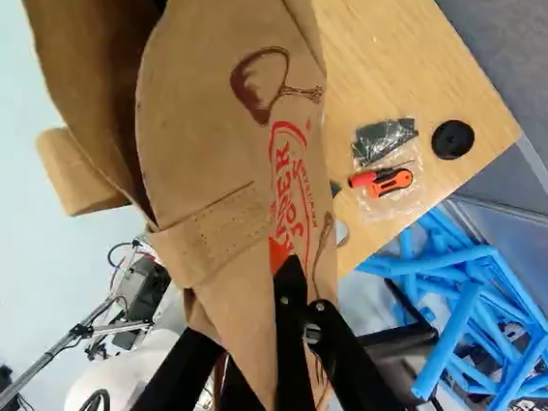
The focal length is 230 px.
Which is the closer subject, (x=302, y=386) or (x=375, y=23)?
(x=302, y=386)

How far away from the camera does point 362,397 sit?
8.4cm

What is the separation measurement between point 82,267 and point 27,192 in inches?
21.23

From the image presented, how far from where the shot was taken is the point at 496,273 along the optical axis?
48.87 inches

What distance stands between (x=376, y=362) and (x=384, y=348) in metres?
0.08

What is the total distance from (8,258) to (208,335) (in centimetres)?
213.4

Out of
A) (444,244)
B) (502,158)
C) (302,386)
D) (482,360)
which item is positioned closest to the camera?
(302,386)

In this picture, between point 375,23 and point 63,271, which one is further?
point 63,271

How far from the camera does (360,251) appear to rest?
0.62 metres

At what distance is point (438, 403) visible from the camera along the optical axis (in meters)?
1.07

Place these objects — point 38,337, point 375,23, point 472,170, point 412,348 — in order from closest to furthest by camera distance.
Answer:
1. point 375,23
2. point 472,170
3. point 412,348
4. point 38,337

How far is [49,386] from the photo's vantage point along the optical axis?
63.82 inches

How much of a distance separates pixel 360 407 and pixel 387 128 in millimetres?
569

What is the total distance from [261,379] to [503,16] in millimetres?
717

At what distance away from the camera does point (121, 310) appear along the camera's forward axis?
2.862 ft

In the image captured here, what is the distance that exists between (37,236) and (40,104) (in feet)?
2.56

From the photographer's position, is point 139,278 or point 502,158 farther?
point 139,278

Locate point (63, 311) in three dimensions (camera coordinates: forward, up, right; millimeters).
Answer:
(1486, -714, -1414)

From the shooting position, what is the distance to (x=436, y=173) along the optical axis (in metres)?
0.57

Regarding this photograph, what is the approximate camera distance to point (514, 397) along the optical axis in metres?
1.23

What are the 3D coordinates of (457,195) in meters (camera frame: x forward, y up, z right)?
(1.123, 0.046, 0.884)

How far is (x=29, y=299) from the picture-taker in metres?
1.46

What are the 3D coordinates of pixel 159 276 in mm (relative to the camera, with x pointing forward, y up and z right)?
(889, -276, -446)
